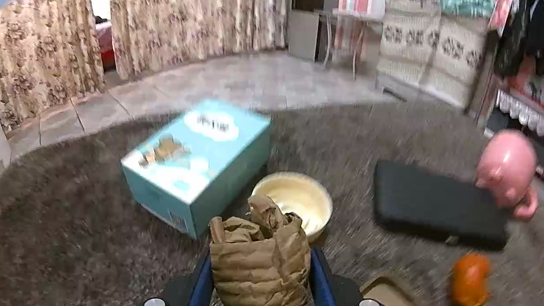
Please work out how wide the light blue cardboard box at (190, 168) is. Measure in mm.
approx. 81 mm
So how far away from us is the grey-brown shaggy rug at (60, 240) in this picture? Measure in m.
approx. 0.177 m
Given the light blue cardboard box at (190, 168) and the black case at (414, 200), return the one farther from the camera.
the black case
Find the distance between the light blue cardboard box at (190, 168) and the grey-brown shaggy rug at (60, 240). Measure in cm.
approx. 12.9 cm
